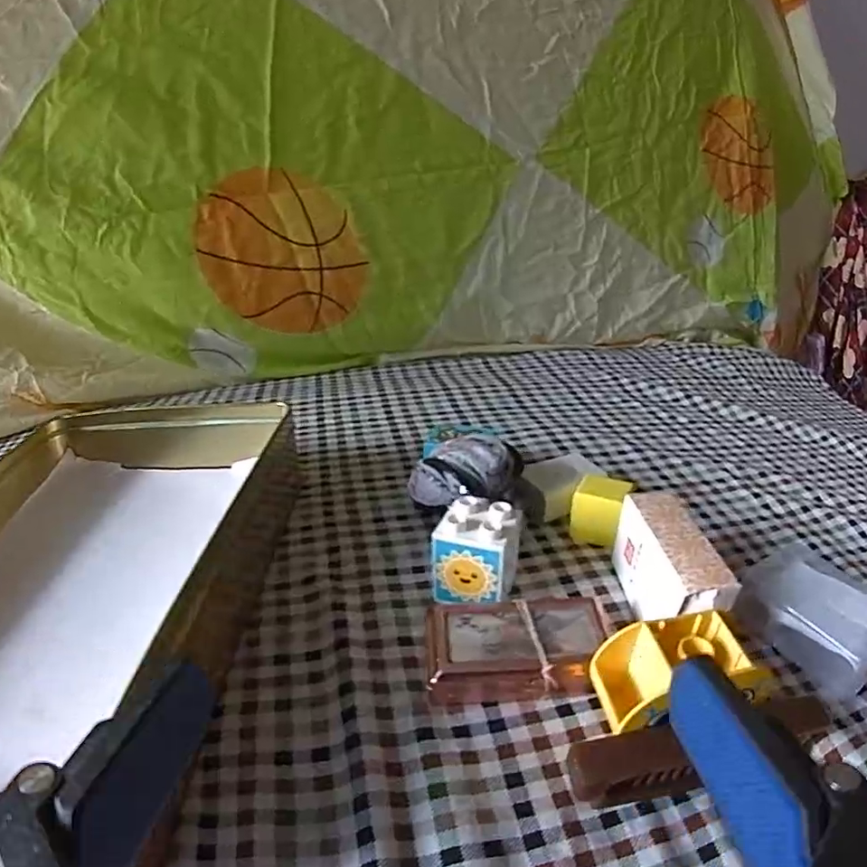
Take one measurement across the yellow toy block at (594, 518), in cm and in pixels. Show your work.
Real span ≈ 3.7 cm
Opposite edges: (586, 543), (608, 477)
Span in pixels = sqrt((608 - 586)^2 + (543 - 477)^2) = 70 px
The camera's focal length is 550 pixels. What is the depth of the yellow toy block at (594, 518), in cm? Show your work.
Distance = focal length * real span / span in pixels = 550 * 3.7 / 70 = 29.1 cm
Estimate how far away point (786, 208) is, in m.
0.583
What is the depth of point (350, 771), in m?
0.171
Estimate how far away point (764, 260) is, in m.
0.575
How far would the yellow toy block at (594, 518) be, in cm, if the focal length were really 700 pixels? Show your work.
Distance = focal length * real span / span in pixels = 700 * 3.7 / 70 = 37.0 cm
